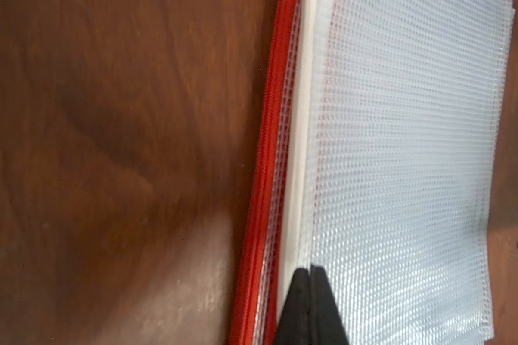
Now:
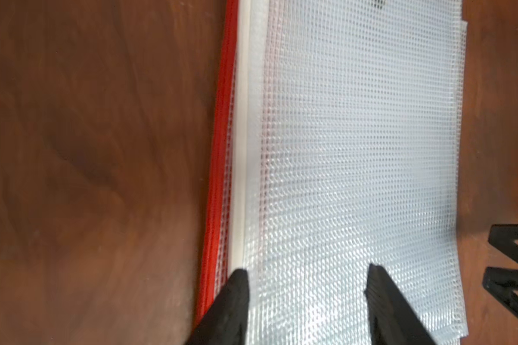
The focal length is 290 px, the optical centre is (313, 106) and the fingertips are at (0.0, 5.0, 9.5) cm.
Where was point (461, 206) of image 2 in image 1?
[492, 205]
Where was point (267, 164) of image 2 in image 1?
[323, 153]
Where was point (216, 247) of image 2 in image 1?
[263, 246]
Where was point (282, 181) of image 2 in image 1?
[336, 172]
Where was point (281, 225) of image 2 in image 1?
[333, 223]
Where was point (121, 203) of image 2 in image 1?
[150, 190]
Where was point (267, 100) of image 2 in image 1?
[328, 76]
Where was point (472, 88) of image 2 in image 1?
[511, 81]
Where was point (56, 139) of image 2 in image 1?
[69, 104]
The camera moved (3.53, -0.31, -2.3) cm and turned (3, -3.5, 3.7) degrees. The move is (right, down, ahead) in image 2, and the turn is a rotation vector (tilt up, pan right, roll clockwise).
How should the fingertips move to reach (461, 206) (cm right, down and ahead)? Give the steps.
Same point in image 1: (492, 205)
Lens distortion: small
With the camera's turn undone = (492, 205) rotated by (-3, 3.5, -3.7) degrees = (528, 214)
Disparity in x = 528 - 461 = 67 px
Pixels from centre = 528 - 313 = 215 px
Depth = (focal length * move right - pixels from centre * move ahead) / disparity = (290 * 3.53 - 215 * (-2.3)) / 67 = (1023.7 - (-494.5)) / 67 = 1518.2 / 67 = 22.7 cm
Right of the camera: about 11.6 cm
Down from the camera: about 7.4 cm
Offset = (right, down, depth) - fingertips = (11.6, 7.4, 22.7) - (0.0, 5.0, 9.5) = (11.6, 2.4, 13.2) cm
If I closed now, would that point be between the fingertips? no
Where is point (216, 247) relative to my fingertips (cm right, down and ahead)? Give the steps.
Same point in image 1: (263, 246)
Lens distortion: small
With the camera's turn undone = (263, 246) rotated by (-3, 3.5, -3.7) degrees = (290, 266)
Disparity in x = 290 - 216 = 74 px
Pixels from centre = 290 - 313 = -23 px
Depth = (focal length * move right - pixels from centre * move ahead) / disparity = (290 * 3.53 - (-23) * (-2.3)) / 74 = (1023.7 - 52.9) / 74 = 970.8 / 74 = 13.1 cm
Right of the camera: about -4.4 cm
Down from the camera: about 6.0 cm
Offset = (right, down, depth) - fingertips = (-4.4, 6.0, 13.1) - (0.0, 5.0, 9.5) = (-4.4, 1.0, 3.6) cm
If I closed now, would that point be between the fingertips? no
